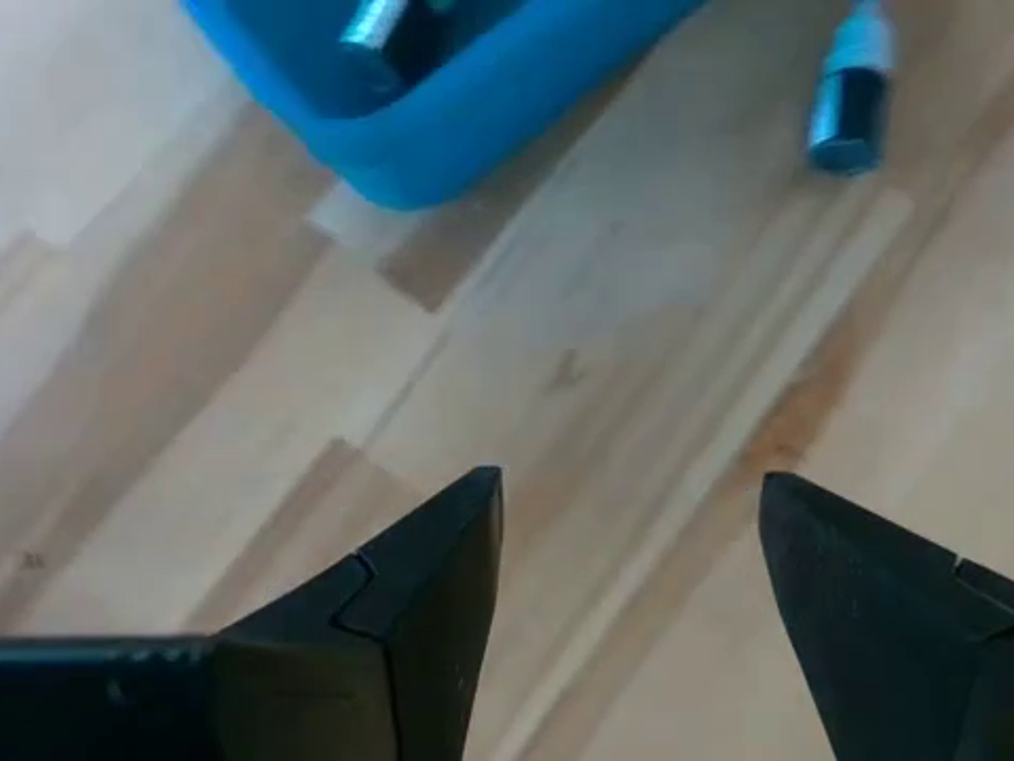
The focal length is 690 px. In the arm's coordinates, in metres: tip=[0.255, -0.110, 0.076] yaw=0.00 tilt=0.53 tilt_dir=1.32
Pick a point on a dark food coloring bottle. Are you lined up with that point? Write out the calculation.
Dark food coloring bottle: at (846, 136)
Going straight down, the gripper lands at: (580, 504)
Error right in the picture ≈ 0.068 m
Error up in the picture ≈ 0.097 m
Picture right, in the arm's axes = (cos(yaw), sin(yaw)) = (cos(0.00), sin(0.00)) = (1.000, 0.000)
Picture up, in the arm's axes = (-sin(yaw), cos(yaw)) = (0.000, 1.000)
Move = error right × picture right + error up × picture up = 0.068 × (1.000, 0.000) + 0.097 × (0.000, 1.000) = (0.068, 0.097) m
Target = tip + move = (0.255, -0.110) + (0.068, 0.097) = (0.323, -0.013) m
Distance to move = √(0.068² + 0.097²) = 0.118 m
Lined up (within 0.02 m)? 0.118 ≥ 0.02, so no
